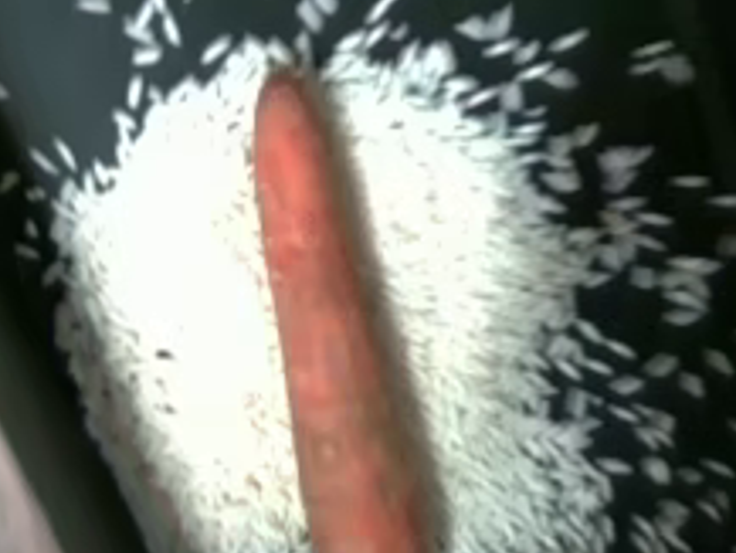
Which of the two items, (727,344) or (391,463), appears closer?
(391,463)

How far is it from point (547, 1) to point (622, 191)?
47 mm

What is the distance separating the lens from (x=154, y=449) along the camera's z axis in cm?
25.6

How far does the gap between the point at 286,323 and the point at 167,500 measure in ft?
0.179

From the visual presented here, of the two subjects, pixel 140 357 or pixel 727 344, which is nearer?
pixel 140 357

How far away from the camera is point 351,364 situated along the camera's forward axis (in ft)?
0.786

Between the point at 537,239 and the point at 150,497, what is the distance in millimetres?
110

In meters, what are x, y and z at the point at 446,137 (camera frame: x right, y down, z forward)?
(0.018, -0.031, 0.258)

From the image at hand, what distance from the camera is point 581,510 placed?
10.79 inches

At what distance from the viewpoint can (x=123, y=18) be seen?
24.6cm

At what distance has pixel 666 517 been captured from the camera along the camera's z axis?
0.277 metres

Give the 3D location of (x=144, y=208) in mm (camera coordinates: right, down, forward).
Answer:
(-50, -15, 250)

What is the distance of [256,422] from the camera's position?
10.18 inches

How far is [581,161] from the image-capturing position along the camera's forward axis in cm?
26.3

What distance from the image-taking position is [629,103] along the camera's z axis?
263 mm

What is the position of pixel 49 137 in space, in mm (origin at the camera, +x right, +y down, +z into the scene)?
(-69, -30, 247)

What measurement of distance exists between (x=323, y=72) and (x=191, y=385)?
77 millimetres

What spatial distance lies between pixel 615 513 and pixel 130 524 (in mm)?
120

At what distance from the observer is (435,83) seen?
25.6 cm

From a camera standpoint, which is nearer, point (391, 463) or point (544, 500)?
point (391, 463)

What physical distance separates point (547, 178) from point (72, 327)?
115 mm
